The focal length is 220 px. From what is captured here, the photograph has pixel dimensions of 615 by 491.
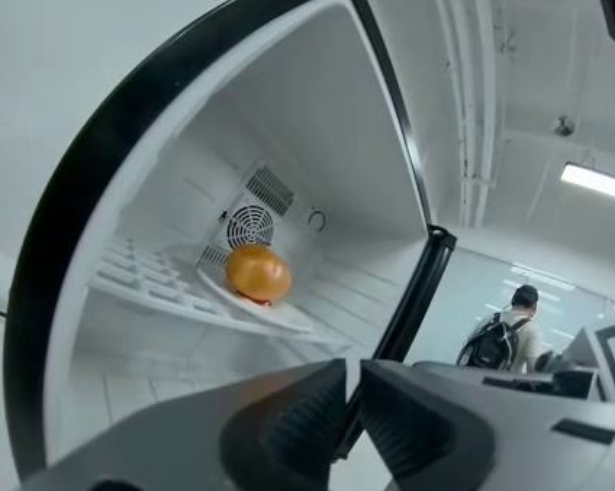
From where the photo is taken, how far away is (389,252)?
15.23 inches

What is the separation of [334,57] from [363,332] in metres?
0.38

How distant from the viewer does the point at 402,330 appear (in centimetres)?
32.9

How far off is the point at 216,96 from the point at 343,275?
0.36 meters

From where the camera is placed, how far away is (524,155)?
4.592ft

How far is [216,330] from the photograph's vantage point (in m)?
0.36

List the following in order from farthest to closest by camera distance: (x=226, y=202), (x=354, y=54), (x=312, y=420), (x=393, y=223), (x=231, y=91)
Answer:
(x=393, y=223) > (x=226, y=202) > (x=231, y=91) > (x=354, y=54) > (x=312, y=420)

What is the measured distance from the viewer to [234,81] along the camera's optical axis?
0.788ft

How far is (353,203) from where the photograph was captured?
0.39 m

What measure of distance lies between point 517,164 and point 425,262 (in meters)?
2.37

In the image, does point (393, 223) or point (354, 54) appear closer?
point (354, 54)

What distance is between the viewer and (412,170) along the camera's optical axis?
0.789ft

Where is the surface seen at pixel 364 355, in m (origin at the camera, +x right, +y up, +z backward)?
(0.090, -0.186, -0.332)

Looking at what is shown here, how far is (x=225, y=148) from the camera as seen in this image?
294mm

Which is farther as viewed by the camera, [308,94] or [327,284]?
[327,284]

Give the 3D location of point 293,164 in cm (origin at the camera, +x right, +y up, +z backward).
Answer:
(-2.6, 13.8, -36.7)

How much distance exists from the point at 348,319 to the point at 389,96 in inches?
13.50

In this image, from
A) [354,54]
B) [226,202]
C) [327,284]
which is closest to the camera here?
[354,54]

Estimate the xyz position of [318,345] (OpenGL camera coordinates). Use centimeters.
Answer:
(1.5, -18.5, -38.5)

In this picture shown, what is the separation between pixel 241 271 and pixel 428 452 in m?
0.23

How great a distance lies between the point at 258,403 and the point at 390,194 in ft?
0.99

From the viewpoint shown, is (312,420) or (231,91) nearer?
(312,420)

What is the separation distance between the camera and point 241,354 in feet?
1.33
